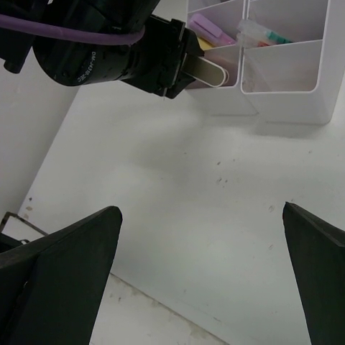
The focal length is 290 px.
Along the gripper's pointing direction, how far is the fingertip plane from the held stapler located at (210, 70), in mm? It's 251 mm.
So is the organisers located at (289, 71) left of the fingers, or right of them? That's right.
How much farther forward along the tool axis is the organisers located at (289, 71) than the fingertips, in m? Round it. Something like 0.24 m.
